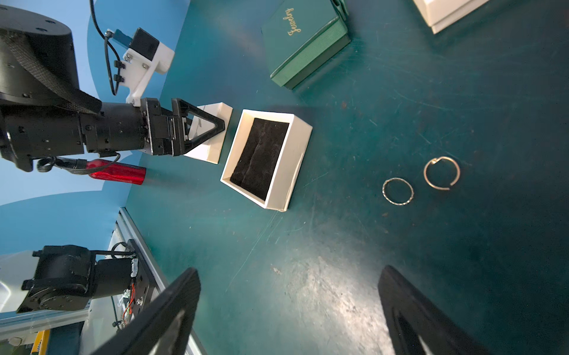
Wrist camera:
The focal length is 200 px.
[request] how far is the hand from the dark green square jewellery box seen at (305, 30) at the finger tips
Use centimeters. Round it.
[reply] 21
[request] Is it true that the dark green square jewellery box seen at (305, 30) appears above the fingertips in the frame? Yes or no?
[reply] Yes.
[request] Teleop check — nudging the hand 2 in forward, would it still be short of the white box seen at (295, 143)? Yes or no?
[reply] Yes.
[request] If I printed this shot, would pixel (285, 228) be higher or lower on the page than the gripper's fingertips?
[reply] Higher.
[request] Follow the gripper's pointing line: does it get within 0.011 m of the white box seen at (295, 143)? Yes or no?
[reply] No.
